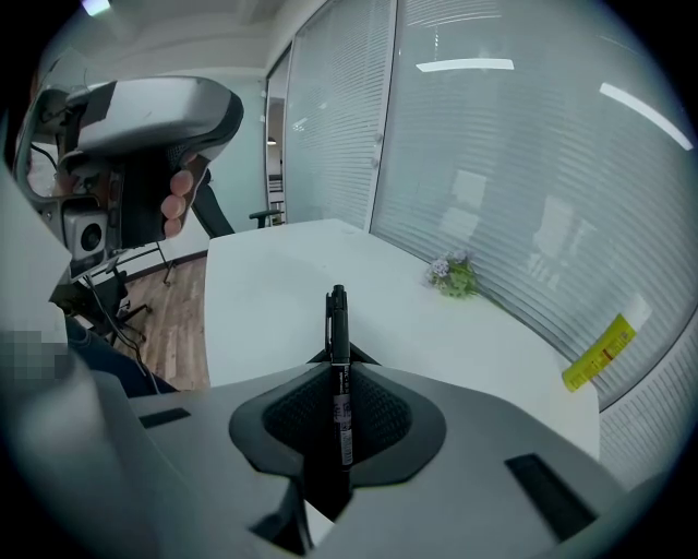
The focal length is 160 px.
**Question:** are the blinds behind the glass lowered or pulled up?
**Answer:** the blinds are lowered.

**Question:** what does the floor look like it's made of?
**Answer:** it looks like wood or wood-style planks.

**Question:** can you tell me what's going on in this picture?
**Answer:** a gripper is holding a black pen over a white table with flowers and a yellow tube-like item on it, while a person's hand holds another device on the left.

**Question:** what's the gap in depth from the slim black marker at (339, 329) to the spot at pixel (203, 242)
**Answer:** 1804 millimetres.

